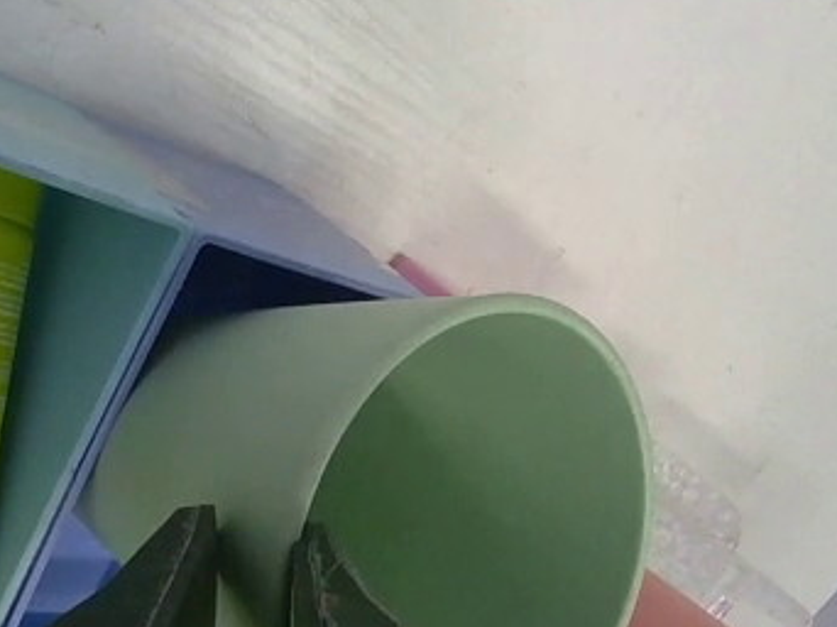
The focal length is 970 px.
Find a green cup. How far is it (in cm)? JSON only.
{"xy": [463, 439], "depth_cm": 21.1}
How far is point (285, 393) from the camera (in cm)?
15.3
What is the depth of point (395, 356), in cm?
14.0
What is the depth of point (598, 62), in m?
0.302
